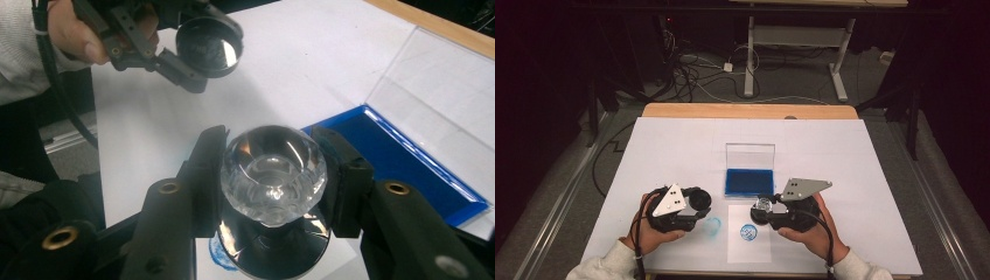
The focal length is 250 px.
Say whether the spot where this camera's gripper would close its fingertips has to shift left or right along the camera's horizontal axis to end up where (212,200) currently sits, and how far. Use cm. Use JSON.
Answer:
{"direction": "left", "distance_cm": 1.9}

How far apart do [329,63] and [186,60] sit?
0.752ft

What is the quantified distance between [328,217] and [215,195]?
3.9cm

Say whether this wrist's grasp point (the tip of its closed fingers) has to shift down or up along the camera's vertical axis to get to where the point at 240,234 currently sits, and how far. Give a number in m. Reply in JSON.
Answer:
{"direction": "down", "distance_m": 0.024}

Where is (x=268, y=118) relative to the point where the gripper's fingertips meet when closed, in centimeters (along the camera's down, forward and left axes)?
(-3.3, 17.1, -1.6)

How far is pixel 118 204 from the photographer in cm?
22.2

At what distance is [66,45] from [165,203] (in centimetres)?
23.0

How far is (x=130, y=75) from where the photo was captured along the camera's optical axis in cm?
35.3

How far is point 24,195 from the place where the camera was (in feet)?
1.05

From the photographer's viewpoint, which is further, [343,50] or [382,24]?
[382,24]

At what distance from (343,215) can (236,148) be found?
0.04 m

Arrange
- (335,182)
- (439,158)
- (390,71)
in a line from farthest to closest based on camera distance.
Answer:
(390,71), (439,158), (335,182)

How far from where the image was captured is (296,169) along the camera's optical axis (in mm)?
78

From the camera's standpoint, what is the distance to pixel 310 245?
0.293 ft

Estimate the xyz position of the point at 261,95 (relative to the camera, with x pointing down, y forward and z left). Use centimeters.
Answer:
(-5.6, 31.2, -1.8)

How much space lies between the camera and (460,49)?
1.167 feet

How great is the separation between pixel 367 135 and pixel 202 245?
0.18 m

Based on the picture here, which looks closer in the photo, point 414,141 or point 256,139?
point 256,139

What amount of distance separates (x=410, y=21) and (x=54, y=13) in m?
0.53

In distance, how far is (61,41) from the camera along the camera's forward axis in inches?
8.81

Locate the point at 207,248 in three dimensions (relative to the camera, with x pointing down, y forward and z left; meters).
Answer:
(0.082, 0.194, 0.030)

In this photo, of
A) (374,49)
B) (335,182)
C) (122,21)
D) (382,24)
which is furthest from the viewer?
(382,24)

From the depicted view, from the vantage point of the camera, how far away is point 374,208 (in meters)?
0.07

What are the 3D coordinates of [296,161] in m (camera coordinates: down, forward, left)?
(0.007, 0.079, -0.016)

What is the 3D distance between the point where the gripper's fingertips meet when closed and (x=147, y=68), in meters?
0.14

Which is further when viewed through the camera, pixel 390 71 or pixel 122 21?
pixel 390 71

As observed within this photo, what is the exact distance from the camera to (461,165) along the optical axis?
23.0 cm
